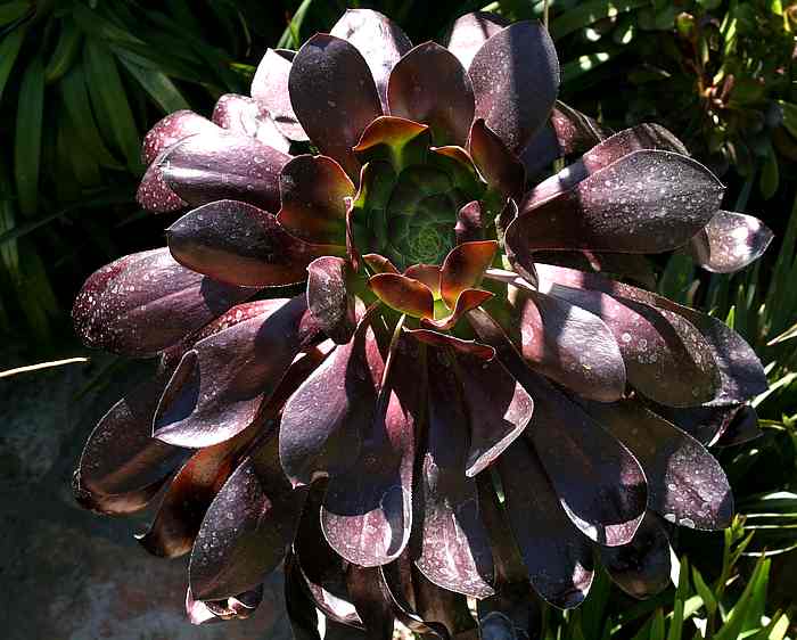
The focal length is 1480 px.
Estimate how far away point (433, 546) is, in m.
0.52
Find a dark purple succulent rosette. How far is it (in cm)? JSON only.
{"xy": [416, 339], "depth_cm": 54.1}
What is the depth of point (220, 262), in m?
0.51
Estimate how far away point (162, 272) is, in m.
0.54
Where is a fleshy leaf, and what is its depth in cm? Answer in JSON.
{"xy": [450, 494], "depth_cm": 52.6}
